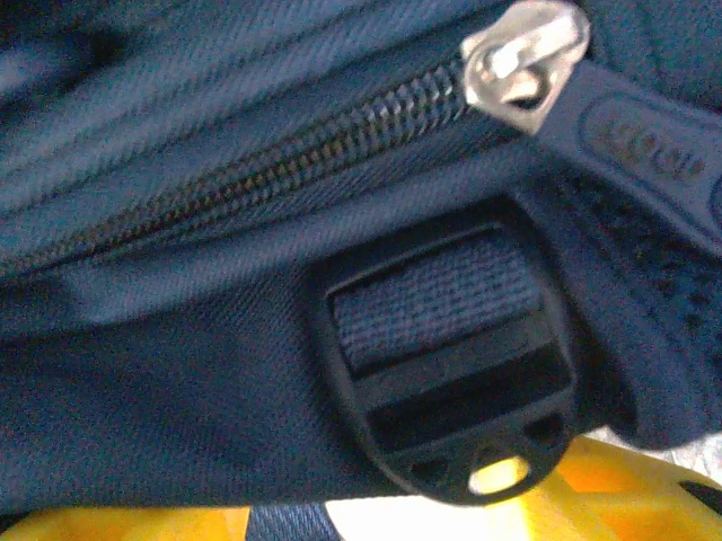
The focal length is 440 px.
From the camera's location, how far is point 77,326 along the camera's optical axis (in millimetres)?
96

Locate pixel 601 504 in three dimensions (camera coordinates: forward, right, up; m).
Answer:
(0.059, 0.032, -0.032)

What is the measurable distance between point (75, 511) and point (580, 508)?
0.067 m

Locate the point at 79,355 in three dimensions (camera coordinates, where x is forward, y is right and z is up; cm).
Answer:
(9.3, -6.1, -1.8)

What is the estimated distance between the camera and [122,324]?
9.4cm

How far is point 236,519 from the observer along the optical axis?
8.1 centimetres

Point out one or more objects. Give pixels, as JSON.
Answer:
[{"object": "black strap buckle", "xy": [451, 361]}, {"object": "silver zipper slider", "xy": [525, 54]}]

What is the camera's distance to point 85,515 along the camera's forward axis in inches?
2.33

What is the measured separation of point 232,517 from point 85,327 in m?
0.052

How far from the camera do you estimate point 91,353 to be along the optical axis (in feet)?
0.309

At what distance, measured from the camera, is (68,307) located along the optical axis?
0.095m

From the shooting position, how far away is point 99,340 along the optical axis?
0.095 meters

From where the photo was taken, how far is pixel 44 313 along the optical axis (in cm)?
9.6
